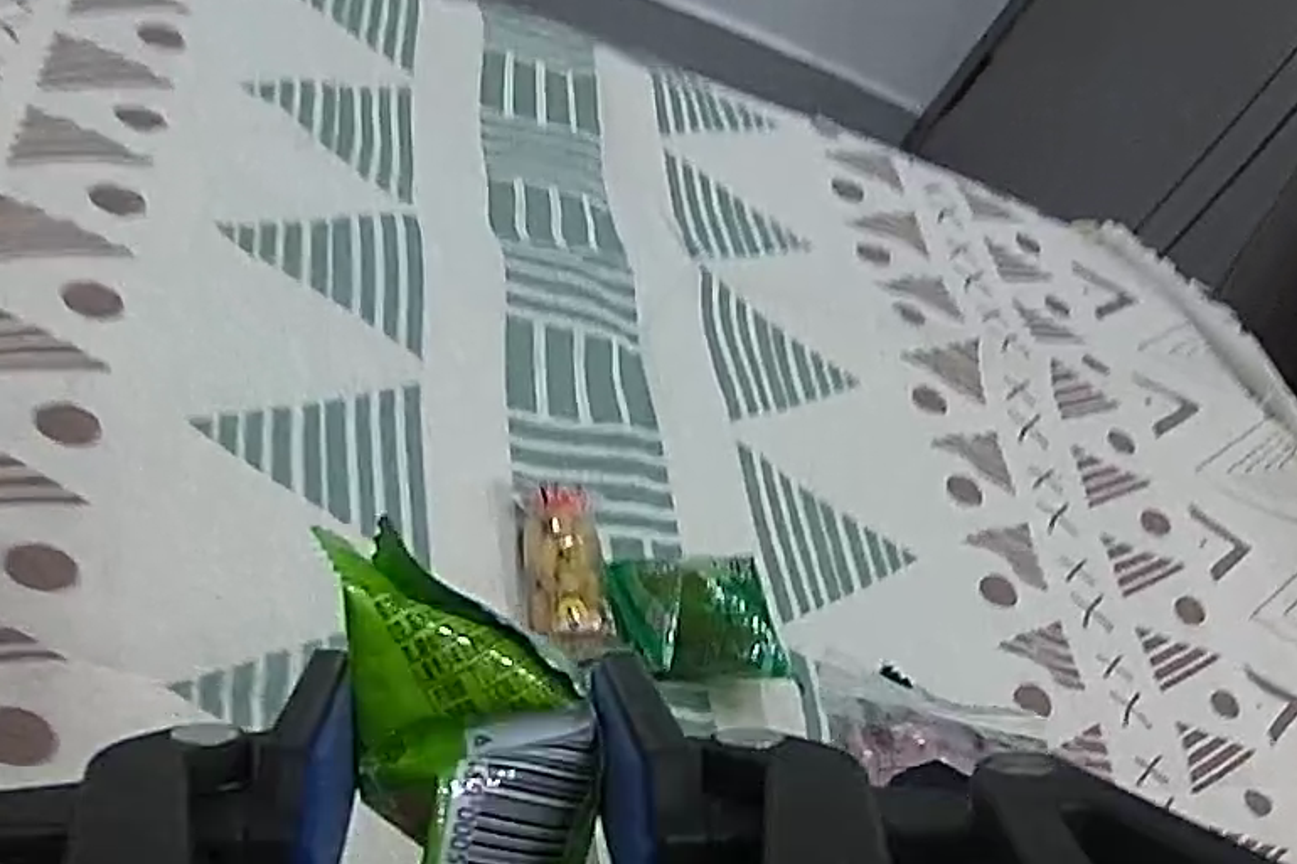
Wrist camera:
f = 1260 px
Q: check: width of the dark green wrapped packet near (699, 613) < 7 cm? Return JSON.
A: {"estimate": true}
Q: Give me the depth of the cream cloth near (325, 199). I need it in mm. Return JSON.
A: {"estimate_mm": 434}
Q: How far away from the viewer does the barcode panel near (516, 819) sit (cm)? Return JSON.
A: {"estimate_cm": 12.8}
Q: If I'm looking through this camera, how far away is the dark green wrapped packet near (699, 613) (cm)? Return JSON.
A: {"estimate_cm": 33.4}
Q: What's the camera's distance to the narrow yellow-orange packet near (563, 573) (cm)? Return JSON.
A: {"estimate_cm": 34.7}
